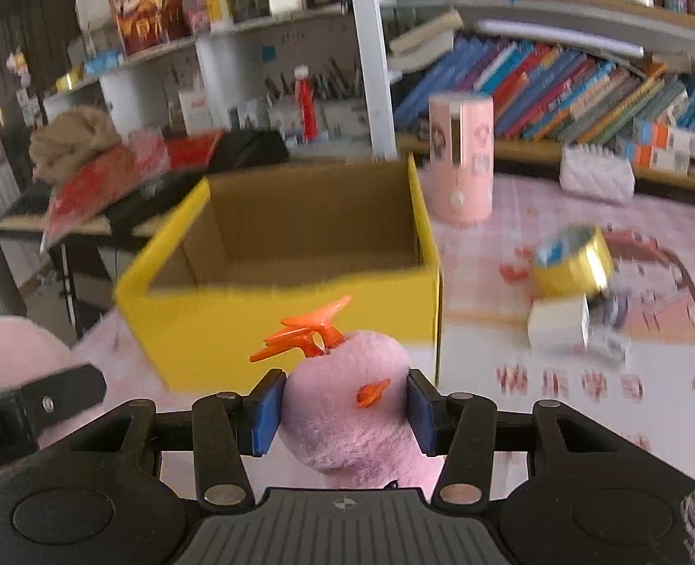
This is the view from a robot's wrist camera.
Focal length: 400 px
Depth-wise, the pink cylindrical container at pixel x=460, y=157 or the small white box at pixel x=557, y=325: which comes first? Use a full sentence.
Between the pink cylindrical container at pixel x=460, y=157 and the small white box at pixel x=557, y=325, the one that comes first in depth is the small white box.
Say how far the pink cylindrical container at pixel x=460, y=157 is from the yellow cardboard box at pixel x=227, y=325. Round it. Use a full sentence.
The straight-line distance between the pink cylindrical container at pixel x=460, y=157 and the yellow cardboard box at pixel x=227, y=325 is 34 cm.
the depth at the yellow cardboard box at pixel x=227, y=325? Round it. Use a full sentence.
The depth of the yellow cardboard box at pixel x=227, y=325 is 27 cm.
Please report the distance between the lens and the spot at pixel x=37, y=385. Round it. Use a full sentence.
The distance from the camera to the spot at pixel x=37, y=385 is 10 cm.
Report the depth value at the spot at pixel x=233, y=455. Round it. Use a full sentence.
From the viewpoint of this photo, the spot at pixel x=233, y=455 is 7 cm away.
Who's closer to the camera, the spot at pixel x=461, y=14 or the spot at pixel x=235, y=192? Use a full sentence.
Of the spot at pixel x=461, y=14 and the spot at pixel x=235, y=192, the camera is closer to the spot at pixel x=235, y=192.
How far does the camera sit from the spot at pixel x=82, y=558? Round it. Use a full sentence.
The z-distance from the camera to the spot at pixel x=82, y=558 is 4 cm.
